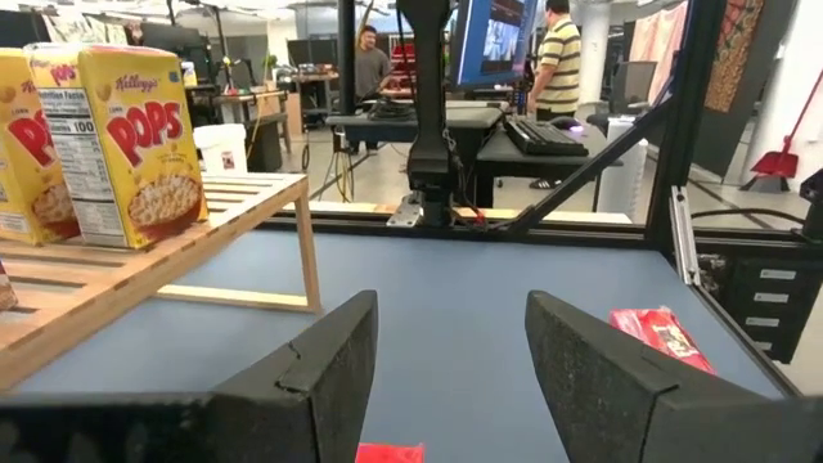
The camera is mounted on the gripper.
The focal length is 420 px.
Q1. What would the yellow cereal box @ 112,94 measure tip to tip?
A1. 0.12 metres

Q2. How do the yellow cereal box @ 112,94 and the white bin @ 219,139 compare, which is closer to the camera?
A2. the yellow cereal box

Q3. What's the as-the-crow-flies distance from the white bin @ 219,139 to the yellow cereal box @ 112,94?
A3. 4.03 metres

